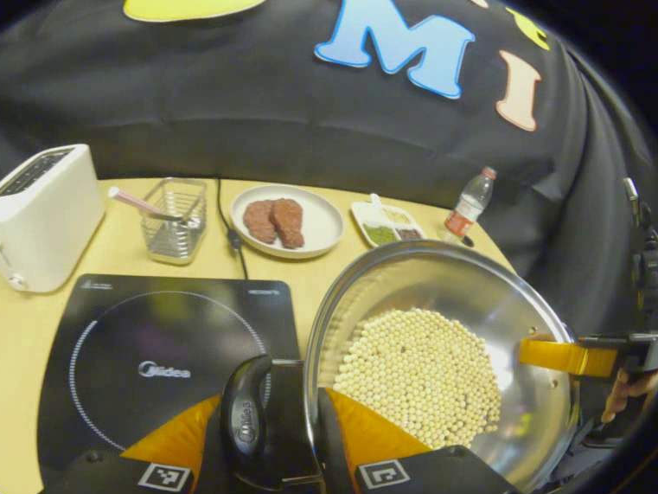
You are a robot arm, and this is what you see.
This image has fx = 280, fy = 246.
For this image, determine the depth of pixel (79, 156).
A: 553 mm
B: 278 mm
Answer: B
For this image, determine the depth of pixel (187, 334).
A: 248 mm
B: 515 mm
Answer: A
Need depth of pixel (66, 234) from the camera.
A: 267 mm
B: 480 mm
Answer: A
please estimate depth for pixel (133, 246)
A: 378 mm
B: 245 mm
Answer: A
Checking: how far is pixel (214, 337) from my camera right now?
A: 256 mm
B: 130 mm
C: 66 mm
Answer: A
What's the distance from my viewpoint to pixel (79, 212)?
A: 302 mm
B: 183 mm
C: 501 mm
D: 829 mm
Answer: A
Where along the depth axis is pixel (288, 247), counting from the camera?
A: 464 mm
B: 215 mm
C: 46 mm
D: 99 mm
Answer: A
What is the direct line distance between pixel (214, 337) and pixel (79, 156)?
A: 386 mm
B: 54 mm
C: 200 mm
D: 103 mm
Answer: A
